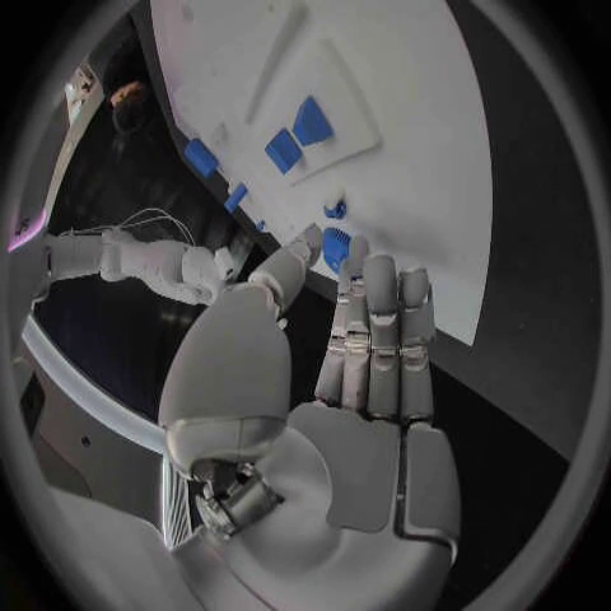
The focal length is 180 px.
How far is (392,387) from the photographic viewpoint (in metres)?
0.07

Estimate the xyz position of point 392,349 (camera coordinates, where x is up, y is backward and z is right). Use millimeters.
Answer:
(-17, -81, 43)

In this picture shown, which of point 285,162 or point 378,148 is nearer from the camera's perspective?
point 378,148

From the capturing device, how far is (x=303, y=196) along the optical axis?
0.17m

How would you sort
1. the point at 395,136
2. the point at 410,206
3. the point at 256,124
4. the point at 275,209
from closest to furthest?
the point at 395,136
the point at 410,206
the point at 256,124
the point at 275,209

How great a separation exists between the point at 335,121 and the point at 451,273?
113 mm

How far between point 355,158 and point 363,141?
0.02 meters

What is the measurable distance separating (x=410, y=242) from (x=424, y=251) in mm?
12

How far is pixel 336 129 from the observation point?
0.08 m

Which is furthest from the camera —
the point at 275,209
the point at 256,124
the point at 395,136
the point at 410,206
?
the point at 275,209

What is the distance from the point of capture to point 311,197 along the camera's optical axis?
0.16 m

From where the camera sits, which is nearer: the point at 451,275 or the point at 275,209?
the point at 451,275

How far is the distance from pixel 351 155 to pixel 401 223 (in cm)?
5.1

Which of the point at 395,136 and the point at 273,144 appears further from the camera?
the point at 273,144

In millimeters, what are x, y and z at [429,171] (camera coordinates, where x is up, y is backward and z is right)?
(56, -66, 63)

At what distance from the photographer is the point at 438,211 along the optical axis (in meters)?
0.08

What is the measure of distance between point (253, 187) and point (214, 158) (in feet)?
0.37

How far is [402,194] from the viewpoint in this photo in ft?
0.29

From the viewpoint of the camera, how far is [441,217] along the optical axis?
0.08 meters

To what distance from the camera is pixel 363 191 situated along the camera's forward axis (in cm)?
11.1

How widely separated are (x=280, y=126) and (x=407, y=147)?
0.09 meters

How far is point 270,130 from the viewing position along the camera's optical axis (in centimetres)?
11.1

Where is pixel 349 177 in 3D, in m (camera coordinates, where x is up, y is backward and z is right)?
(0.074, -0.109, 0.030)
